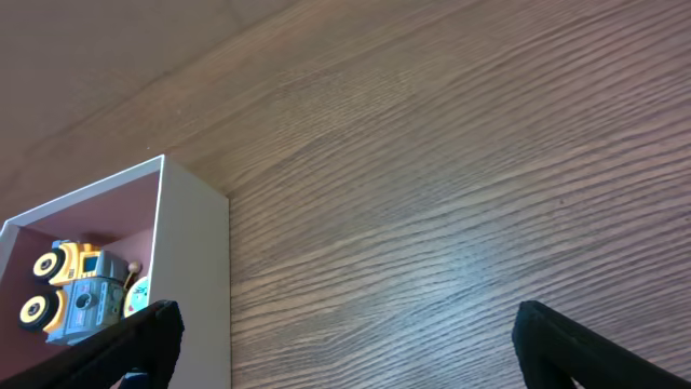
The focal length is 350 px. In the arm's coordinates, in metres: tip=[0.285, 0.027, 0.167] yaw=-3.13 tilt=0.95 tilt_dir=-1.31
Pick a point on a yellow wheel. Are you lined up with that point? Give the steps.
Yellow wheel: pixel (39, 309)
Spot straight below the gripper: (426, 353)
Error right in the picture ≈ -0.331 m
Error up in the picture ≈ 0.037 m
Picture right, in the arm's axes = (cos(yaw), sin(yaw)) = (cos(-3.13), sin(-3.13)) = (-1.000, -0.012)
Picture up, in the arm's axes = (-sin(yaw), cos(yaw)) = (0.012, -1.000)
Move = error right × picture right + error up × picture up = -0.331 × (-1.000, -0.012) + 0.037 × (0.012, -1.000) = (0.331, -0.033) m
New position = tip + move = (0.285, 0.027) + (0.331, -0.033) = (0.616, -0.006) m
Distance to move = √(0.331² + (-0.033)²) = 0.333 m
Lined up (within 0.02 m)? 0.333 ≥ 0.02, so no
